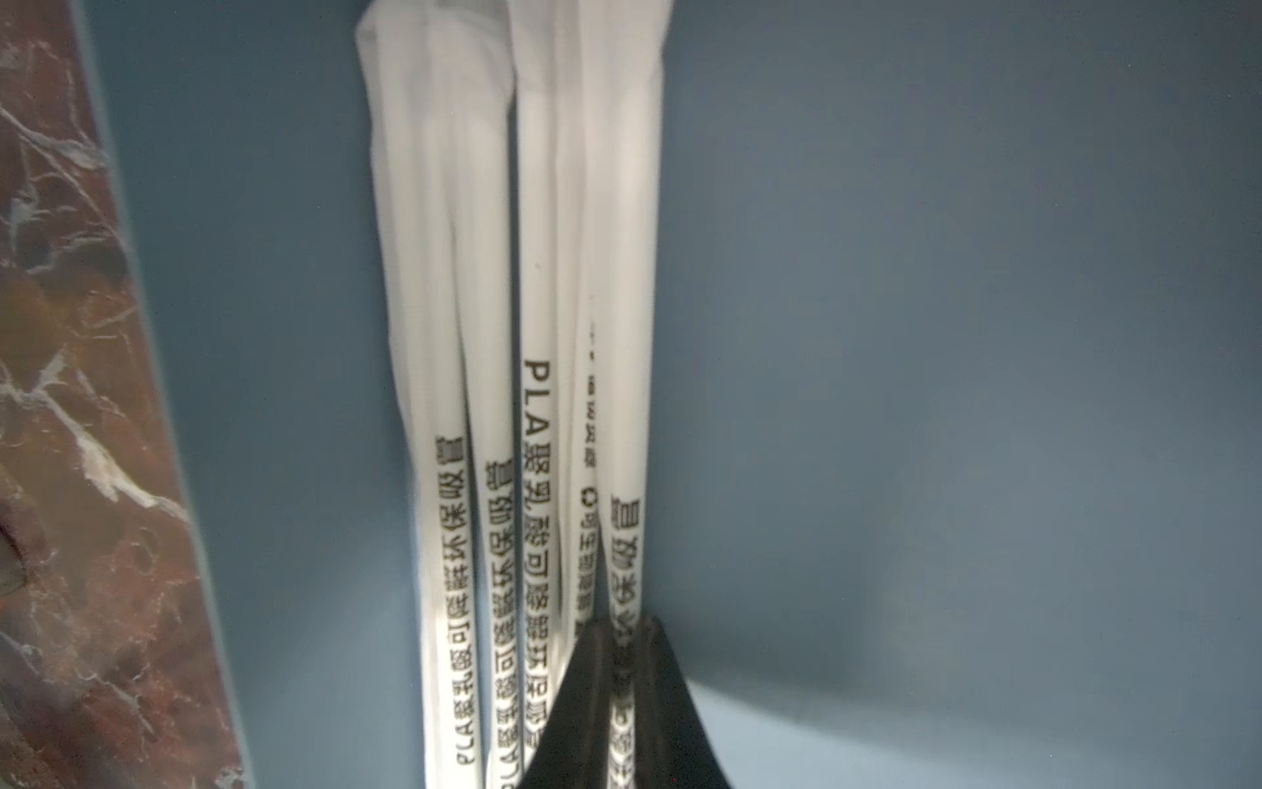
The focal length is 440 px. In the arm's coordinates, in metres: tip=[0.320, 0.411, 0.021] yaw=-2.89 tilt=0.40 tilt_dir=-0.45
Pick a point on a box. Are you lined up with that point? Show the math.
Box: pixel (956, 342)
Going straight down, the gripper lands at: (623, 641)
Error right in the image ≈ 0.054 m
Error up in the image ≈ 0.061 m
Image right, in the arm's axes = (cos(yaw), sin(yaw)) = (cos(-2.89), sin(-2.89)) = (-0.969, -0.249)
Image up, in the arm's axes = (-sin(yaw), cos(yaw)) = (0.249, -0.969)
Move = error right × image right + error up × image up = 0.054 × (-0.969, -0.249) + 0.061 × (0.249, -0.969) = (-0.037, -0.073) m
Target = tip + move = (0.320, 0.411) + (-0.037, -0.073) = (0.283, 0.338) m
Length of the move = √((-0.037)² + (-0.073)²) = 0.082 m
Lined up (within 0.02 m)? 0.082 ≥ 0.02, so no
